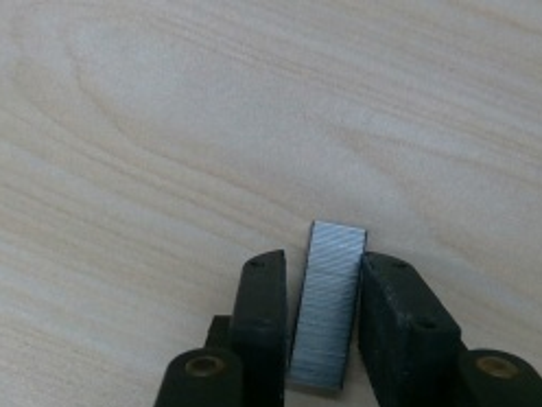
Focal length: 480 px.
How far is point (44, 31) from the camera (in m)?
0.115
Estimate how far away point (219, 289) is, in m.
0.113
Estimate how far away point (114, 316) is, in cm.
11.1
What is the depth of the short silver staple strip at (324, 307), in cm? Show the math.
Actual size ≈ 1.0 cm
Endpoints: (300, 304), (352, 312)
Apparent size = sqrt((352 - 300)^2 + (312 - 304)^2) = 53 px
Distance from the camera = focal length * actual size / apparent size = 480 * 1.0 / 53 = 9.1 cm
